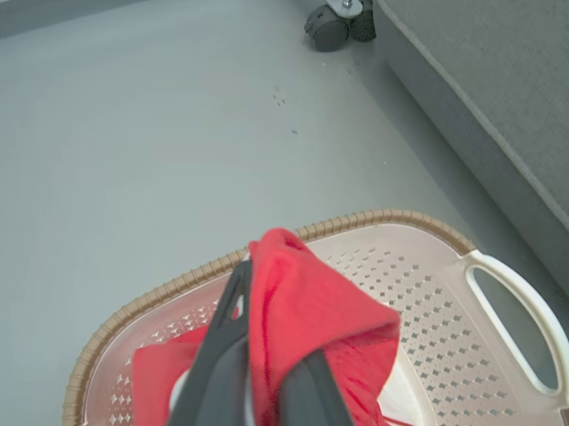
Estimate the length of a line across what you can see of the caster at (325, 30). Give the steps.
Physical span ≈ 6.3 cm
Edges: (308, 17), (343, 44)
Span in the image = sqrt((343 - 308)^2 + (44 - 17)^2) = 44 px
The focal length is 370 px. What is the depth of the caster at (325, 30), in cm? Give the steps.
Distance from the camera = focal length * physical span / span in the image = 370 * 6.3 / 44 = 53.0 cm
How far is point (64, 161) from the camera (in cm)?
44.4
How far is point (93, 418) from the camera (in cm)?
21.8
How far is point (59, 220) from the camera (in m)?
0.415
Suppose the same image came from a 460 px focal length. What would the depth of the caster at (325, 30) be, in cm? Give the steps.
Distance from the camera = focal length * physical span / span in the image = 460 * 6.3 / 44 = 65.9 cm
